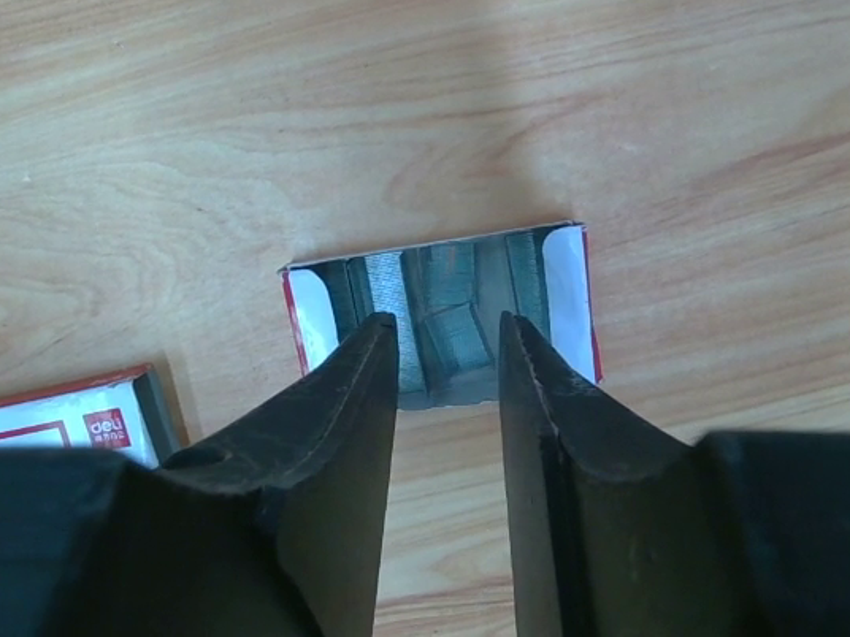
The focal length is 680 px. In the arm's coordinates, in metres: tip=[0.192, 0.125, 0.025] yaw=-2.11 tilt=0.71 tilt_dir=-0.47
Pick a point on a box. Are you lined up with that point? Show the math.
Box: at (447, 284)
Spot straight below the gripper: (426, 323)
Gap right in the image ~ 0.005 m
Gap up in the image ~ 0.009 m
Image right, in the arm's axes = (cos(yaw), sin(yaw)) = (cos(-2.11), sin(-2.11)) = (-0.513, -0.858)
Image up, in the arm's axes = (-sin(yaw), cos(yaw)) = (0.858, -0.513)
Move = gap right * image right + gap up * image up = 0.005 * (-0.513, -0.858) + 0.009 * (0.858, -0.513) = (0.005, -0.009) m
Target = tip + move = (0.192, 0.125) + (0.005, -0.009) = (0.197, 0.116) m
Distance to move = sqrt(0.005**2 + (-0.009)**2) = 0.010 m
Lined up (within 0.02 m)? 0.010 < 0.02, so yes
